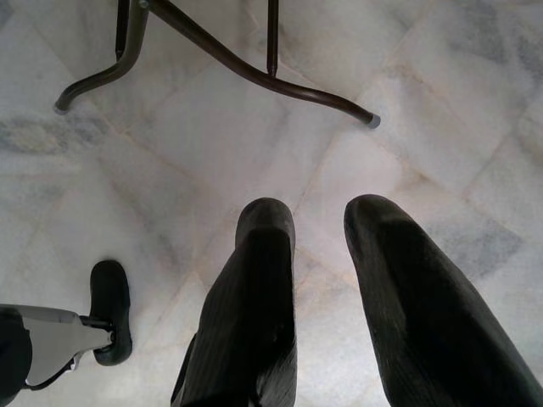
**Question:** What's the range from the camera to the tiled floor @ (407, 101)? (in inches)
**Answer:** Around 26.5 inches.

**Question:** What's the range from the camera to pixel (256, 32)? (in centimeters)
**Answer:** Around 69.0 centimeters.

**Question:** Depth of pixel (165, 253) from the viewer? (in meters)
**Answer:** Around 0.667 meters.

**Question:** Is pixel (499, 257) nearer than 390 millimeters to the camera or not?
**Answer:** No.

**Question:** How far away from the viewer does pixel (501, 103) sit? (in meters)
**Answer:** Around 0.667 meters.

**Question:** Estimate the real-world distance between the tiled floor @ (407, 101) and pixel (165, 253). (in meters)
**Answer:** Around 0.562 meters.

